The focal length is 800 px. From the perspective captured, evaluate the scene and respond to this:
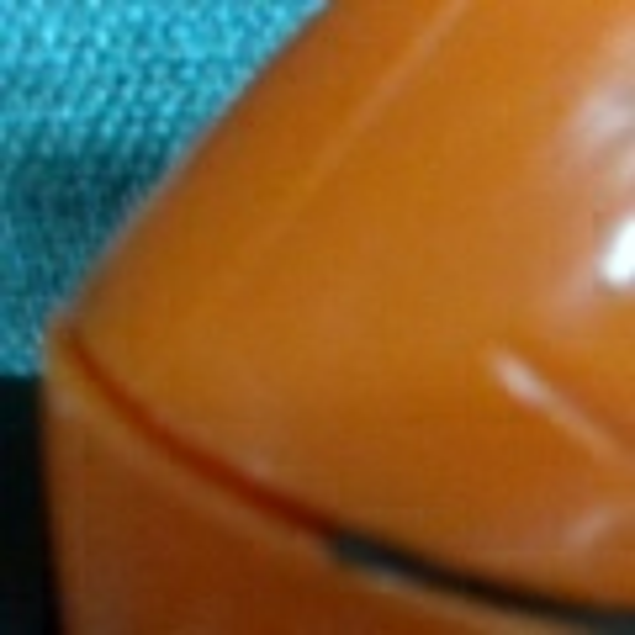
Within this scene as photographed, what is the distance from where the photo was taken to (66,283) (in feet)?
0.30

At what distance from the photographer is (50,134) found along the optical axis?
0.09 m

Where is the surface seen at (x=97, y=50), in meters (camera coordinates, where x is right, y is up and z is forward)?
(-0.026, 0.032, 0.088)

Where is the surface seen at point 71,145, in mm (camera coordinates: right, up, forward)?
(-30, 22, 89)

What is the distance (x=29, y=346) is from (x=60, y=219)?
1.5cm

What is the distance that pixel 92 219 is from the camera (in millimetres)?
91

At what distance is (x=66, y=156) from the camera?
89mm

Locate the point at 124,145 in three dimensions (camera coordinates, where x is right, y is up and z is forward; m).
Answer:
(-0.024, 0.022, 0.090)

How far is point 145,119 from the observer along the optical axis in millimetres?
90

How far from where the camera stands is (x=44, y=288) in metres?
0.09

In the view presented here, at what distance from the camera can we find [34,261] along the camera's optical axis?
0.09m

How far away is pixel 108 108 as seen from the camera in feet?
0.29

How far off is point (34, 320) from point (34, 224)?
0.01 m

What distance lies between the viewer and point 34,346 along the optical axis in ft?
0.31

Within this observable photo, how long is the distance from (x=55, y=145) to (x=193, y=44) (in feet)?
0.06
